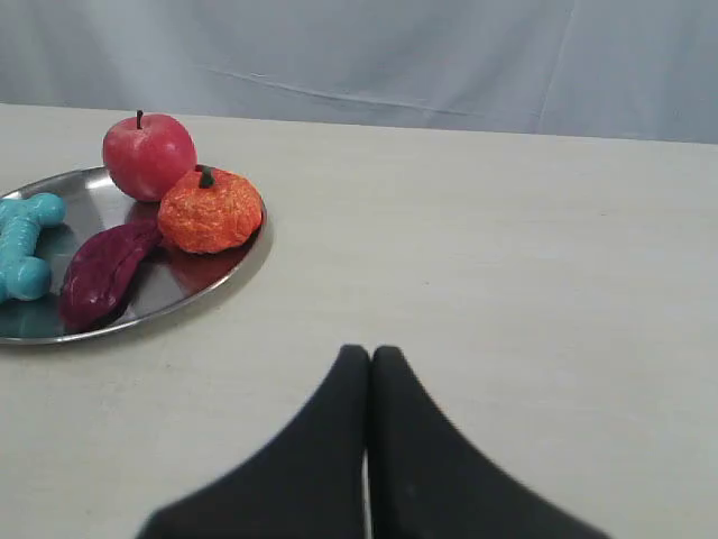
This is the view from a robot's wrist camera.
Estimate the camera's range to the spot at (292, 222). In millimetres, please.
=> ~494 mm
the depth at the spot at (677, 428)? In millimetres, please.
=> ~311 mm
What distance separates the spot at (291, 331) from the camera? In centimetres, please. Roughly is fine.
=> ~38 cm
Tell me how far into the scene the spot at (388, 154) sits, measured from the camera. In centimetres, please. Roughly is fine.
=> ~61 cm
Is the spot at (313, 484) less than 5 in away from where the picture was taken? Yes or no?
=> yes
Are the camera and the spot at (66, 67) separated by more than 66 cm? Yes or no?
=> yes
